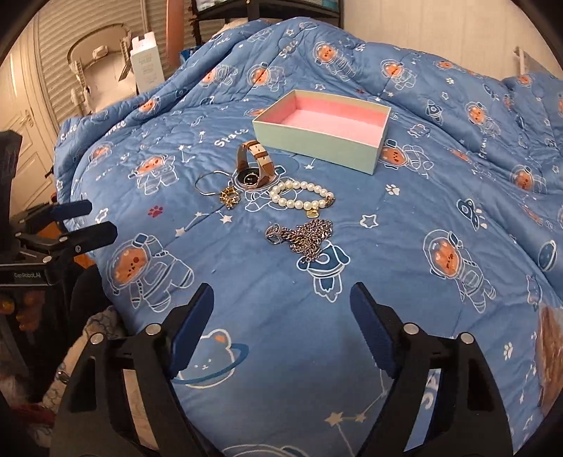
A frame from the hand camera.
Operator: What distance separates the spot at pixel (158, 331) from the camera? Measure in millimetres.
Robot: Around 65 millimetres.
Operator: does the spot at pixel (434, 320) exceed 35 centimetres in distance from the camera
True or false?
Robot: false
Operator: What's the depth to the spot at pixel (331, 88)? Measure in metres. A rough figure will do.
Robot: Looks like 0.49 metres.
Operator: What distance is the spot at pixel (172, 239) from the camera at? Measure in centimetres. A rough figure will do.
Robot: Somewhere near 21 centimetres.
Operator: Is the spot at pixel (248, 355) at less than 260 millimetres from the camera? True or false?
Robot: true
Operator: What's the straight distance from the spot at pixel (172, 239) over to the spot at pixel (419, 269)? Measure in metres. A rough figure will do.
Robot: Approximately 0.26 metres.
